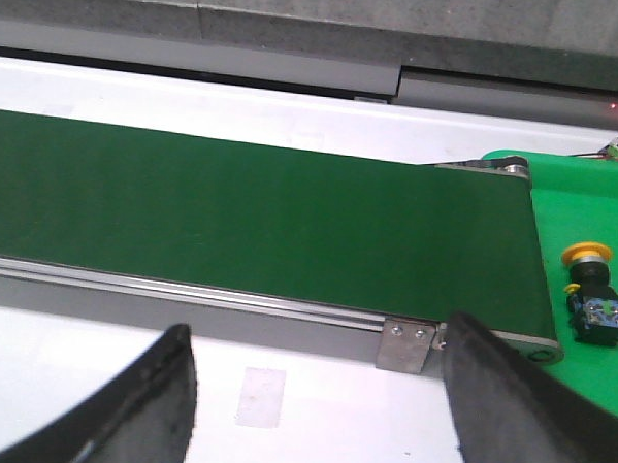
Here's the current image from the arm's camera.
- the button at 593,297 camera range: 15.4 in
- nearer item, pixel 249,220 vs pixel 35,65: pixel 249,220
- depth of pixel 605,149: 21.1 in
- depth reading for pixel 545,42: 19.7 in
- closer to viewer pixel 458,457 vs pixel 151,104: pixel 458,457
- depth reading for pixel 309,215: 15.1 in
